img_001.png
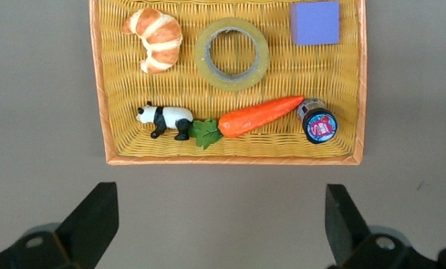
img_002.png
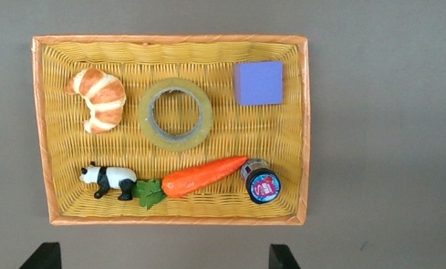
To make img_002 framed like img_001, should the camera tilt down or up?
down

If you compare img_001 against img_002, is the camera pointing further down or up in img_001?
down

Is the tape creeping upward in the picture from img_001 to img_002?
no

